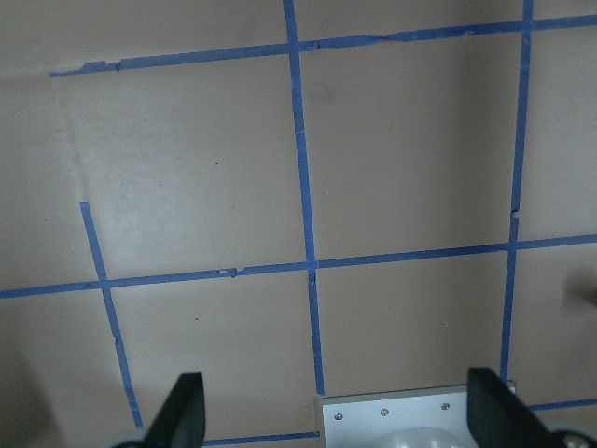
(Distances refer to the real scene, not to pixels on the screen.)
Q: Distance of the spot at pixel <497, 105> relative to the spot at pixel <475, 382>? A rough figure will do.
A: Around 40 centimeters.
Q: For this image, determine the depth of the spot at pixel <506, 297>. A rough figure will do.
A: Around 53 centimeters.
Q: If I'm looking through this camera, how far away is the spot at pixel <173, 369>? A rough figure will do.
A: Around 55 centimeters.
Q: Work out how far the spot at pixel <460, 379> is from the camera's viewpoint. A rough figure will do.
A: Around 56 centimeters.
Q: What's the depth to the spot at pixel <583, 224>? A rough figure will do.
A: Around 50 centimeters.
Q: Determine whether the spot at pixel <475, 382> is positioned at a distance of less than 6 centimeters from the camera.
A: Nope.
